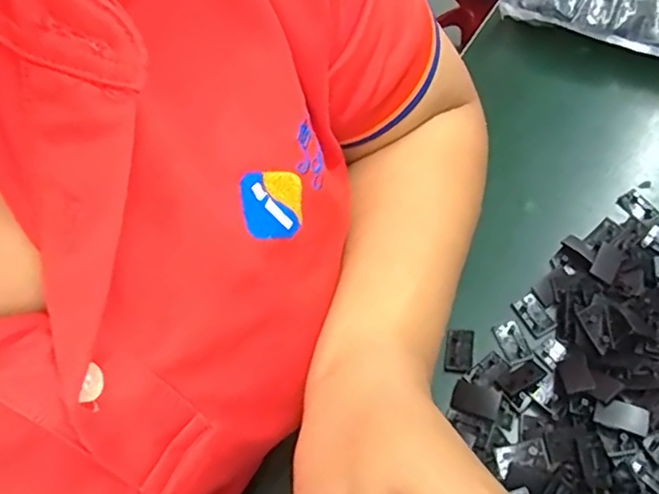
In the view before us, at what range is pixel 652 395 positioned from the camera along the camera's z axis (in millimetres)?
306

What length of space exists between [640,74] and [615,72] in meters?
0.02

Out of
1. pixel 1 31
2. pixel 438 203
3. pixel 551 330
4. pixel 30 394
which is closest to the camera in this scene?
pixel 1 31

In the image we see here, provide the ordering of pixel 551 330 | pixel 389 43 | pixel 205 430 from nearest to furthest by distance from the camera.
pixel 205 430
pixel 389 43
pixel 551 330

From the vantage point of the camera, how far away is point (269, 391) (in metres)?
0.23

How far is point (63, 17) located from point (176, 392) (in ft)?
0.40

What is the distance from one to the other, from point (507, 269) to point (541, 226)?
40 millimetres

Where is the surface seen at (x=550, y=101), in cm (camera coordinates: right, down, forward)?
(18.1, -11.8, 47.0)

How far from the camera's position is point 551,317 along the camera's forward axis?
35.2 cm

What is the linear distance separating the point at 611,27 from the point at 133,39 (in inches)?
15.59

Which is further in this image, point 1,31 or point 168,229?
point 168,229

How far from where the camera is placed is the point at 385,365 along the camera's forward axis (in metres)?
0.21

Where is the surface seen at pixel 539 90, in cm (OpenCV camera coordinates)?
(17.4, -12.9, 47.8)

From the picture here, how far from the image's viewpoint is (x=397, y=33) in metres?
0.26

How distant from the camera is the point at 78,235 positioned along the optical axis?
0.18m

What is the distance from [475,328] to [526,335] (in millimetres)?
30

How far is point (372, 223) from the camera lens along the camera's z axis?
267mm

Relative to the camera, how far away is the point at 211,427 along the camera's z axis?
219 mm

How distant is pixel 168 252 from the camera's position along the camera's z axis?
19.9 cm

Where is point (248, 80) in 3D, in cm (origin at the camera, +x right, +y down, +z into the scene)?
(-2.6, -5.6, 20.1)

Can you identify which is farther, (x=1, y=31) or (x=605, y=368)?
(x=605, y=368)

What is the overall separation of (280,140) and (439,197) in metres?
0.11

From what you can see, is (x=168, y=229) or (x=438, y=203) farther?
(x=438, y=203)
